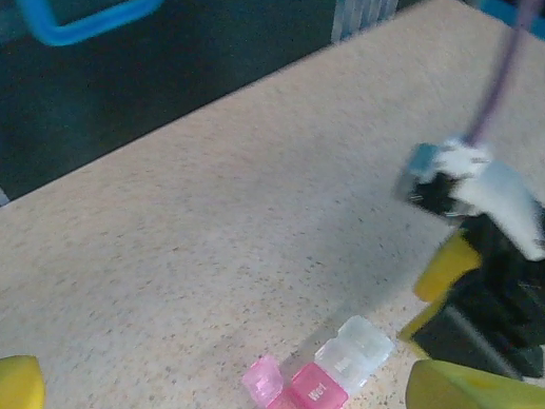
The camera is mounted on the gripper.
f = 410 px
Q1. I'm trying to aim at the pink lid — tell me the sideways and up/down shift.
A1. right 1.2 inches, down 6.5 inches

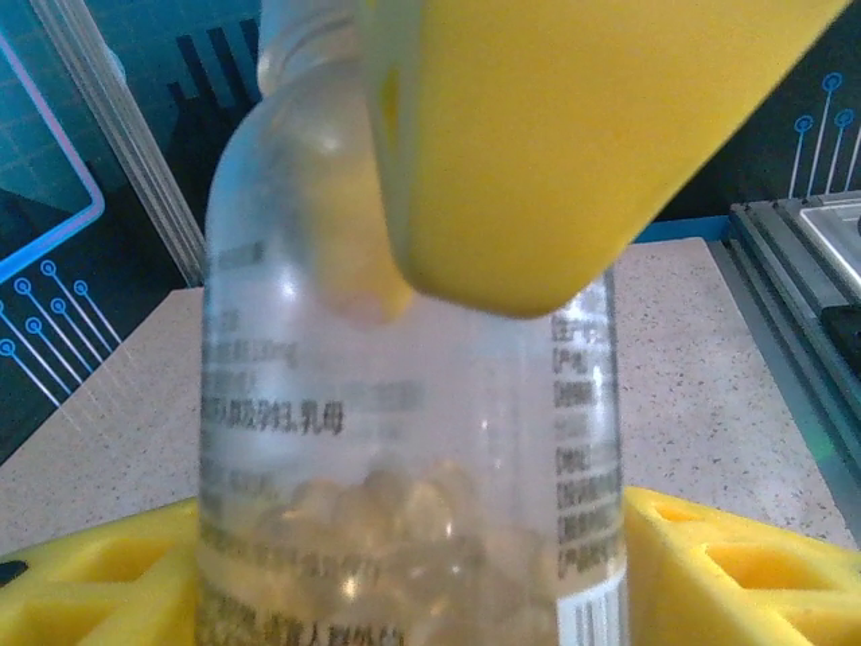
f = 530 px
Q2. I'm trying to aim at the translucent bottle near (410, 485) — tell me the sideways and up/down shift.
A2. left 0.1 inches, up 1.4 inches

